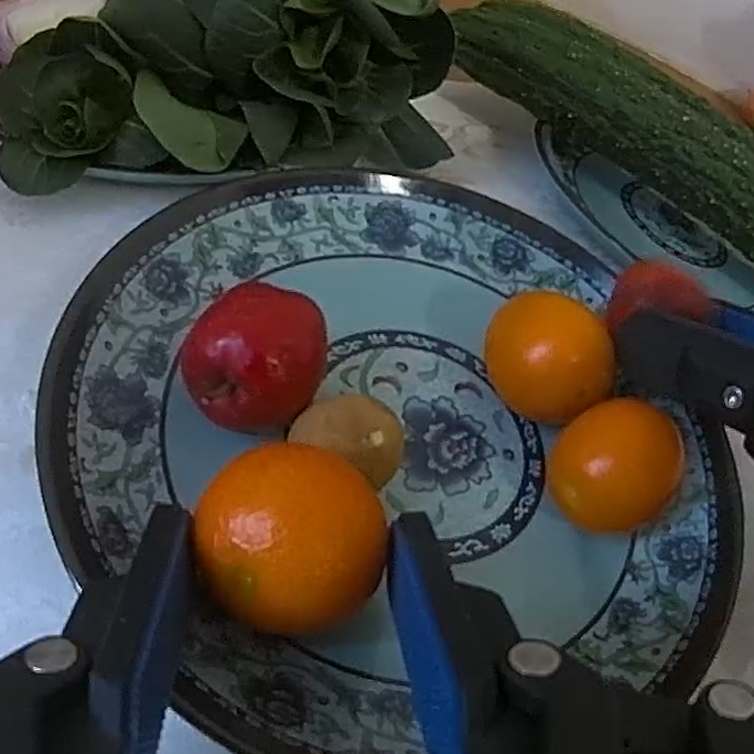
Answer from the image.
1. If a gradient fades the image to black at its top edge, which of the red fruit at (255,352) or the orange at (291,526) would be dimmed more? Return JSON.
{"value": "the red fruit"}
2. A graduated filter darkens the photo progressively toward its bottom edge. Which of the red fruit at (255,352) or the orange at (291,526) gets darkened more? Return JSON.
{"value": "the orange"}
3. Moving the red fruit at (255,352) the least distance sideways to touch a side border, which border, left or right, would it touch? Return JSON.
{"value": "left"}
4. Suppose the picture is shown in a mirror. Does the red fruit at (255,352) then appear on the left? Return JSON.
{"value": "no"}
